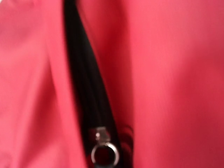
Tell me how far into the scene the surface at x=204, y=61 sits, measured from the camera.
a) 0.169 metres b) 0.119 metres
b

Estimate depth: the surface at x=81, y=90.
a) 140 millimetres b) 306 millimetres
a

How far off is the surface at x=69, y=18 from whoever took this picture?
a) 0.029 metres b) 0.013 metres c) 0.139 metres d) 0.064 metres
c

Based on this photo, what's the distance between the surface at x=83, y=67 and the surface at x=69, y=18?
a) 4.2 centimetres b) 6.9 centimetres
a

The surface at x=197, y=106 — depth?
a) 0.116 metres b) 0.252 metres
a

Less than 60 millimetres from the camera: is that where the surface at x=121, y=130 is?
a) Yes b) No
b

